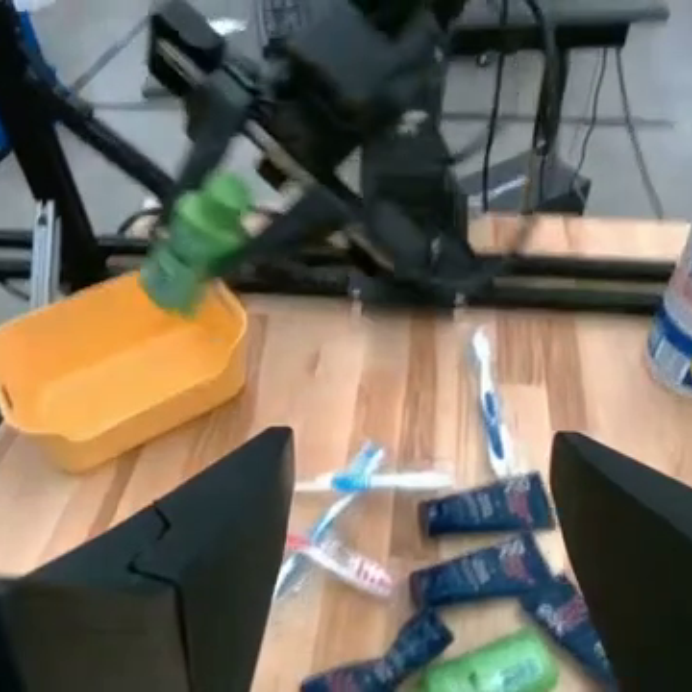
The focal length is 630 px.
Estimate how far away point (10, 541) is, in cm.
48.2
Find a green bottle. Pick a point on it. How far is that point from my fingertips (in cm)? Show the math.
Where the fingertips would meet: pixel (425, 455), depth ~ 10.9 cm
Green bottle: pixel (206, 233), depth ~ 31.3 cm
Forward = object depth - fingertip depth = 31.3 - 10.9 = 20.4 cm
Right of the fingertips ~ -9.0 cm
Down from the fingertips ~ -7.6 cm
Straight-line distance = sqrt(forward**2 + right**2 + down**2) = sqrt(20.4**2 + (-9.0)**2 + (-7.6)**2) = 23.6 cm
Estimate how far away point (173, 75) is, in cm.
34.4
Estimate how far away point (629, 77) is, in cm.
316.3
